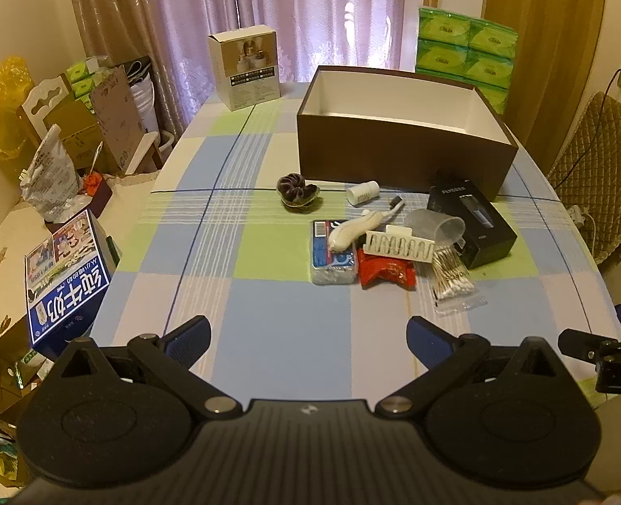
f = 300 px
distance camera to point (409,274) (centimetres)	35
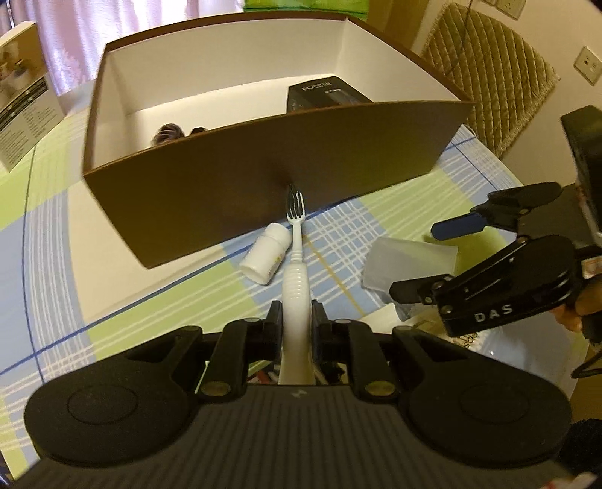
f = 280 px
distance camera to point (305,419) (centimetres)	5
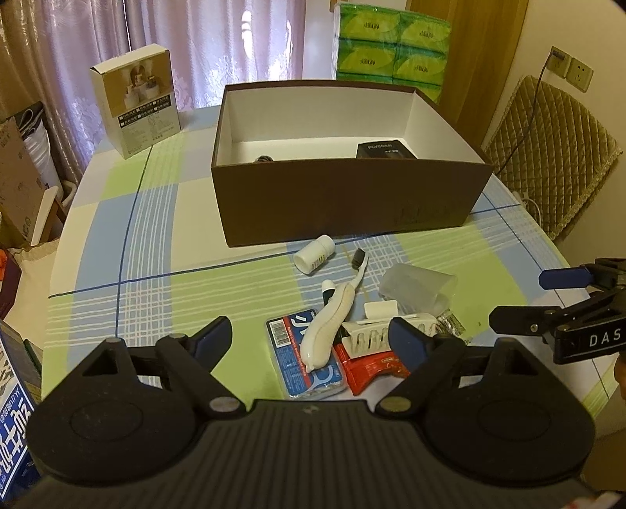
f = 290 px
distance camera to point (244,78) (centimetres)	126
